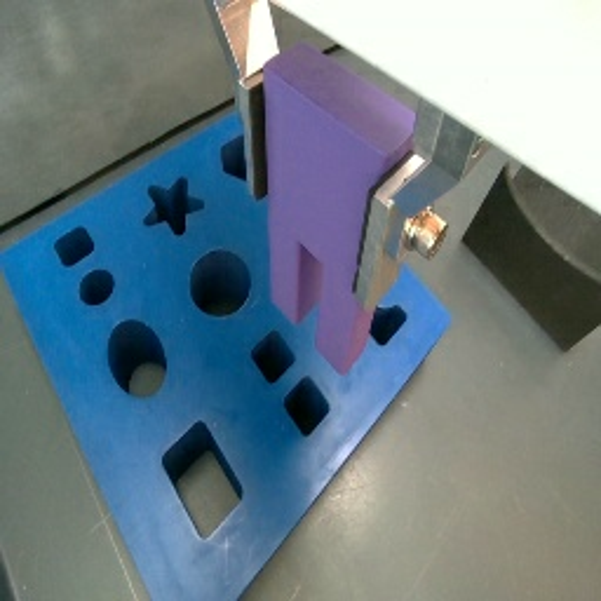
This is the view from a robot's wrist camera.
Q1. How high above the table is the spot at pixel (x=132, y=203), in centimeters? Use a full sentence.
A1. Relative to the table, the height of the spot at pixel (x=132, y=203) is 4.9 cm.

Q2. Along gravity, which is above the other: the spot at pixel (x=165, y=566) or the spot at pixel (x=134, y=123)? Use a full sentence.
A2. Of the spot at pixel (x=165, y=566) and the spot at pixel (x=134, y=123), the spot at pixel (x=165, y=566) is higher.

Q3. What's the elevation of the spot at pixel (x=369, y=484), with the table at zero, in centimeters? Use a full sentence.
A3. The spot at pixel (x=369, y=484) is 0.0 cm above the table.

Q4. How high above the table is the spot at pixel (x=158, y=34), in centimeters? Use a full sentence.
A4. Relative to the table, the height of the spot at pixel (x=158, y=34) is 5.7 cm.

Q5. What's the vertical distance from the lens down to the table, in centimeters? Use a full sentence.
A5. The lens's height over the table is 26.7 cm.

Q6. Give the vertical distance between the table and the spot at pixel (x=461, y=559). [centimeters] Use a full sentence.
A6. Measured up from the table, the spot at pixel (x=461, y=559) is at 0.0 cm.

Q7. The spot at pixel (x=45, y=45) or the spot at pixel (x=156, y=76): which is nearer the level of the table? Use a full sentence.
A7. Of the spot at pixel (x=45, y=45) and the spot at pixel (x=156, y=76), the spot at pixel (x=156, y=76) is lower.

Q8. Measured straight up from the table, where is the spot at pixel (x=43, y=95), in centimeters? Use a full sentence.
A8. Relative to the table, the height of the spot at pixel (x=43, y=95) is 5.0 cm.

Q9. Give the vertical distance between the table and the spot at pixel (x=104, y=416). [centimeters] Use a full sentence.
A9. Relative to the table, the height of the spot at pixel (x=104, y=416) is 4.9 cm.

